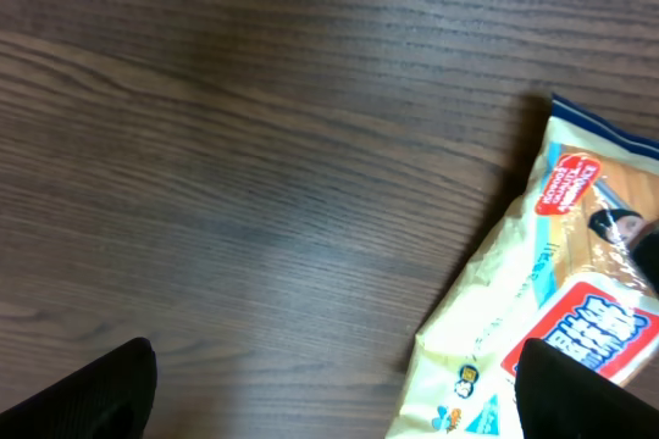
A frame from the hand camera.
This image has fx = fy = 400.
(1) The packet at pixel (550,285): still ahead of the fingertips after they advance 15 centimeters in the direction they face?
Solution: No.
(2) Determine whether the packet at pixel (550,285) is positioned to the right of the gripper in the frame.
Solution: Yes.
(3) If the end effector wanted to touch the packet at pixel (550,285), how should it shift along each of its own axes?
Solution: Right by 11.1 centimeters, then down by 4.3 centimeters, then forward by 9.1 centimeters.
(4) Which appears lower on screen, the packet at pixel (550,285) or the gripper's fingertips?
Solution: The gripper's fingertips.
